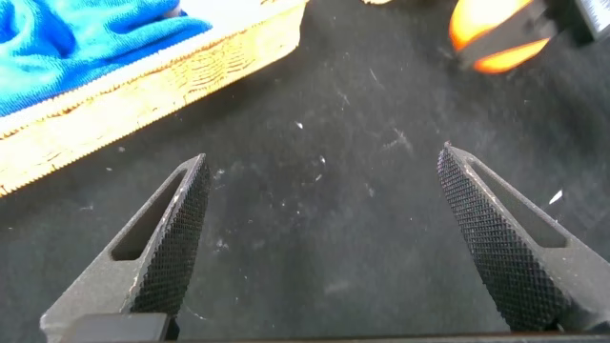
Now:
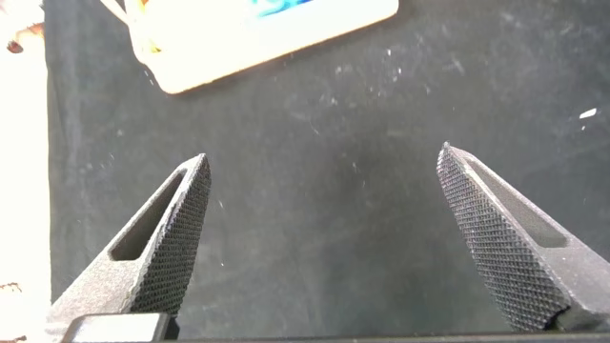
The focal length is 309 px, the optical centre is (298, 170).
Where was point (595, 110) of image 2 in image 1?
[560, 192]
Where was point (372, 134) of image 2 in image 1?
[302, 303]
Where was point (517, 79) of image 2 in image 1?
[477, 156]
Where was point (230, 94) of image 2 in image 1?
out of view
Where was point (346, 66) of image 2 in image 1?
[233, 163]
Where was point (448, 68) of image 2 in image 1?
[390, 144]
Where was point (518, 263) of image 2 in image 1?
on the gripper
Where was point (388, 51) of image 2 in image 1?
[299, 126]
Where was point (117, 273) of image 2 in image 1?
on the gripper
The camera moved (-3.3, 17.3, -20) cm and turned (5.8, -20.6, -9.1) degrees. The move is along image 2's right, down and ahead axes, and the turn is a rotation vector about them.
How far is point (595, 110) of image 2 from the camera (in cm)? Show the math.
Same point in image 1: (560, 192)
Lens distortion: small
Without the rotation = (560, 192) rotated by (-5.8, 20.6, 9.1) degrees = (850, 325)
Disparity in x = 850 - 595 = 255 px
Pixels from centre = 850 - 298 = 552 px
Depth = (focal length × move right - pixels from centre × move ahead) / disparity = (309 × (-3.3) - 552 × (-20)) / 255 = (-1019.7 - (-11040)) / 255 = 10020.3 / 255 = 39.3 cm
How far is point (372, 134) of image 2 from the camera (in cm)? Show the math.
Same point in image 1: (302, 303)
Lens distortion: small
Without the rotation = (302, 303) rotated by (-5.8, 20.6, 9.1) degrees = (394, 360)
Disparity in y = 360 - 134 = 226 px
Pixels from centre = 360 - 170 = 190 px
Depth = (focal length × move down - pixels from centre × move ahead) / disparity = (309 × 17.3 - 190 × (-20)) / 226 = (5345.7 - (-3800)) / 226 = 9145.7 / 226 = 40.5 cm
